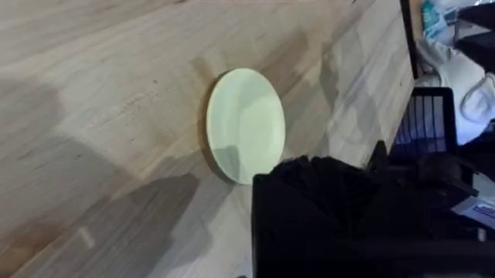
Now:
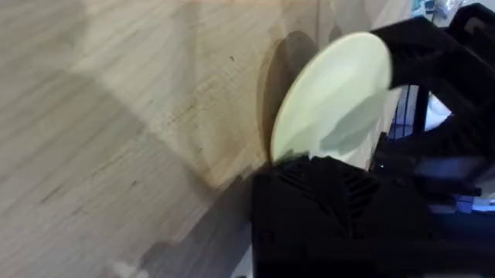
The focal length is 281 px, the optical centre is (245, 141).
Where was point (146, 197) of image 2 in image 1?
[89, 165]
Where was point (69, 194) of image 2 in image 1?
[36, 156]
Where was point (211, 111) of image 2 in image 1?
[140, 115]
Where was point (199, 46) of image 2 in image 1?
[125, 75]
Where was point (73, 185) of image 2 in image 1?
[38, 152]
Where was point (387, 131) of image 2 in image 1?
[390, 141]
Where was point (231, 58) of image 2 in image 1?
[155, 81]
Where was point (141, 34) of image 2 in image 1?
[80, 71]
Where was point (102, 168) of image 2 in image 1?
[56, 144]
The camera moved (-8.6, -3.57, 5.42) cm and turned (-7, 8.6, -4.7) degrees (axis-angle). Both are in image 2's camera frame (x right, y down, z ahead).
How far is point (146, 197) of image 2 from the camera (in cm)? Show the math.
Same point in image 1: (89, 165)
Lens distortion: small
Corrected for the turn = (89, 165) rotated by (7, -8.6, 4.7) degrees = (28, 115)
Parallax in x = 28 - 146 = -118 px
Pixels from centre = 28 - 245 = -217 px
Depth = (focal length * move right - pixels from centre * move ahead) / parallax = (281 * (-8.6) - (-217) * 5.42) / (-118) = (-2416.6 - (-1176.14)) / (-118) = -1240.46 / (-118) = 10.5 cm
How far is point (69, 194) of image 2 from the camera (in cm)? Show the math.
Same point in image 1: (36, 156)
Lens distortion: small
Corrected for the turn = (36, 156) rotated by (7, -8.6, 4.7) degrees = (-39, 100)
Parallax in x = -39 - 69 = -108 px
Pixels from centre = -39 - 245 = -284 px
Depth = (focal length * move right - pixels from centre * move ahead) / parallax = (281 * (-8.6) - (-284) * 5.42) / (-108) = (-2416.6 - (-1539.28)) / (-108) = -877.32 / (-108) = 8.1 cm
